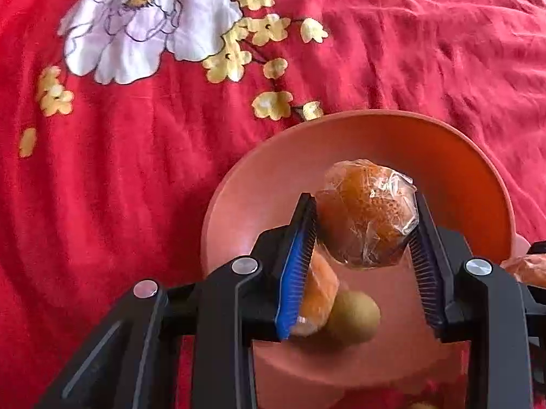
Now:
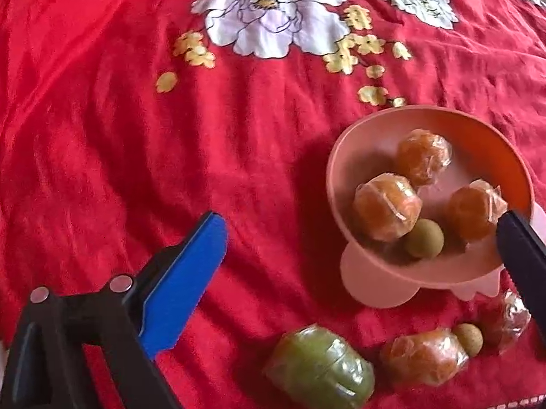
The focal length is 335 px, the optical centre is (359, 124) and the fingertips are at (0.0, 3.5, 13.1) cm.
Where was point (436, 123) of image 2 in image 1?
[366, 137]
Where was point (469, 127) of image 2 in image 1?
[416, 132]
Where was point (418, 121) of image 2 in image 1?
[338, 138]
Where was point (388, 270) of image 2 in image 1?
[302, 373]
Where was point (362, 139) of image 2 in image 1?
[255, 180]
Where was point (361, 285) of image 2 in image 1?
[269, 395]
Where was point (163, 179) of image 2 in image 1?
[36, 275]
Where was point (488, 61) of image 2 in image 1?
[440, 23]
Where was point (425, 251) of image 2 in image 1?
[353, 335]
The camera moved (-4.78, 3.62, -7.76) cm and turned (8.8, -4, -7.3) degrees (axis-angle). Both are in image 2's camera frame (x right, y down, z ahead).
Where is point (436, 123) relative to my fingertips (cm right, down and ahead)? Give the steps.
Match in image 1: (366, 137)
Lens distortion: small
Without the rotation = (366, 137) rotated by (-8.8, 4, 7.3) degrees = (385, 192)
Parallax in y = 192 − 123 = 69 px
Pixels from centre = 192 − 124 = 68 px
Depth = (focal length × move down − pixels from centre × move ahead) ÷ parallax = (335 × 3.62 − 68 × (-7.76)) ÷ 69 = (1212.7 − (-527.68)) ÷ 69 = 1740.38 ÷ 69 = 25.2 cm
Right of the camera = (x − centre x) × depth ÷ focal length = (436 − 359) × 25.2 ÷ 335 = 5.8 cm
Down from the camera = (y − centre y) × depth ÷ focal length = (123 − 124) × 25.2 ÷ 335 = -0.1 cm
Offset = (right, down, depth) − fingertips = (5.8, -0.1, 25.2) − (0.0, 3.5, 13.1) = (5.8, -3.6, 12.1) cm
Is that point where the fingertips would close? no
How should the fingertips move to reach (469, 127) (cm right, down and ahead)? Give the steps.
Match in image 1: (416, 132)
Lens distortion: small
Without the rotation = (416, 132) rotated by (-8.8, 4, 7.3) degrees = (437, 193)
Parallax in y = 193 − 127 = 66 px
Pixels from centre = 193 − 124 = 69 px
Depth = (focal length × move down − pixels from centre × move ahead) ÷ parallax = (335 × 3.62 − 69 × (-7.76)) ÷ 66 = (1212.7 − (-535.44)) ÷ 66 = 1748.14 ÷ 66 = 26.5 cm
Right of the camera ≈ 9.0 cm
Down from the camera ≈ 0.2 cm
Offset = (right, down, depth) − fingertips = (9.0, 0.2, 26.5) − (0.0, 3.5, 13.1) = (9.0, -3.3, 13.4) cm
Is that point where the fingertips would close? no
